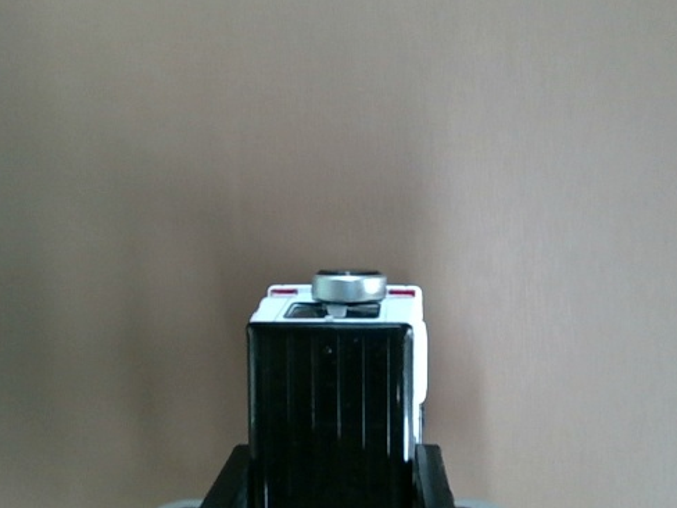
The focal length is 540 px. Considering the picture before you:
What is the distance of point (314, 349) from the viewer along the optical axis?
0.127 m

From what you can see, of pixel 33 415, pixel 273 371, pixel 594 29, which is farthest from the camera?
pixel 33 415

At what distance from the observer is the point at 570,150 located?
16.8 cm

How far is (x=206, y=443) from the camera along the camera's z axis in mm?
189

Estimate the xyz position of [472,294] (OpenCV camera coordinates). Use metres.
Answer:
(0.044, 0.013, 0.174)

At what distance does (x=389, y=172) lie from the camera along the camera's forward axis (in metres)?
0.176

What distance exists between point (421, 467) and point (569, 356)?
66 mm

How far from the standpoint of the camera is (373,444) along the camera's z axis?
0.410 ft

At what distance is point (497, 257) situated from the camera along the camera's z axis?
6.80 inches

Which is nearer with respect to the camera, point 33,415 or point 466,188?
point 466,188

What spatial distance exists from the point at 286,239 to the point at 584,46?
0.114 metres

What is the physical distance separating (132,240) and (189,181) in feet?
0.094

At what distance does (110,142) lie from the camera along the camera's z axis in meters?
0.188

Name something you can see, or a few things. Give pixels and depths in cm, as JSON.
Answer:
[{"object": "jeep", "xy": [336, 458], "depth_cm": 12.6}]

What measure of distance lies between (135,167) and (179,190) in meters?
0.017

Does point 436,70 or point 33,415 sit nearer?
point 436,70

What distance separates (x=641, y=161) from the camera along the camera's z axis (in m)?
0.165

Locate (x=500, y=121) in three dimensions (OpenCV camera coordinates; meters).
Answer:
(0.052, -0.042, 0.171)
